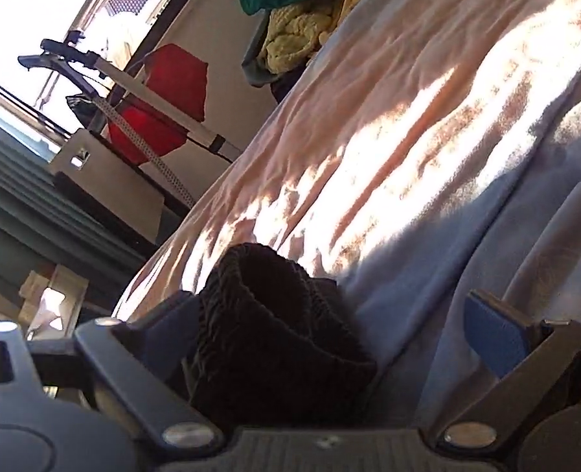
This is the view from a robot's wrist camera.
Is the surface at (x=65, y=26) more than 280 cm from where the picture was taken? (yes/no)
No.
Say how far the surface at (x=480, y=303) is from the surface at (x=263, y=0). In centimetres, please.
Approx. 150 cm.
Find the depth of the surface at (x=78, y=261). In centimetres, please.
Approx. 201 cm.
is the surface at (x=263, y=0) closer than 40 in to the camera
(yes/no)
No.
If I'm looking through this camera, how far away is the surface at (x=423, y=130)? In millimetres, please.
Approx. 395 mm.
